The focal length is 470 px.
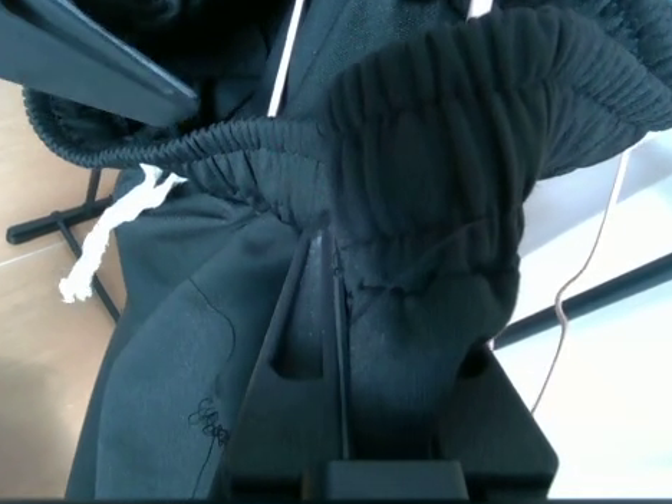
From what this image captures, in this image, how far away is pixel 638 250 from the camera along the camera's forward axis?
25.43 inches

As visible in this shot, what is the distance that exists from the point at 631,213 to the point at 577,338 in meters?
0.23

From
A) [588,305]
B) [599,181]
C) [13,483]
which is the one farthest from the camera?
[13,483]

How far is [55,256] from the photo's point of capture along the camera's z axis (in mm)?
1176

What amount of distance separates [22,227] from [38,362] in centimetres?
34.5

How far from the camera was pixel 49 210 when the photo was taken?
1216 mm

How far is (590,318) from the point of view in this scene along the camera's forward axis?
73.4 cm

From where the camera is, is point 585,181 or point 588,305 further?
point 585,181

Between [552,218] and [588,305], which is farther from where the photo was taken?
[552,218]

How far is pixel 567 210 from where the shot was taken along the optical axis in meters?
0.67

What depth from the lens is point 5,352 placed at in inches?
40.31

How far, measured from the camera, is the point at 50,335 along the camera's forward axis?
1091mm

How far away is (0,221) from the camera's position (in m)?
1.13

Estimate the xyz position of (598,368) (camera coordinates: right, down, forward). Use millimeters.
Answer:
(411, 183, 730)

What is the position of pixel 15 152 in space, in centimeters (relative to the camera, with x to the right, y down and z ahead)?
(-87.8, -27.1, 123.1)

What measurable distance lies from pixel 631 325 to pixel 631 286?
0.35m

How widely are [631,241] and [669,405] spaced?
257mm

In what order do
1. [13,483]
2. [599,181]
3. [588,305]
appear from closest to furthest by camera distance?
[588,305], [599,181], [13,483]

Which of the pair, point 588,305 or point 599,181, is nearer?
point 588,305

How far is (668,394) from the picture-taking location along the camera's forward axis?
675mm

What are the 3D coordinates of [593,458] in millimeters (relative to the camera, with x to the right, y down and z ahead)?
(447, 359, 804)

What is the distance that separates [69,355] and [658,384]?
46.83 inches

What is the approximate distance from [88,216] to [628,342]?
1.27 metres
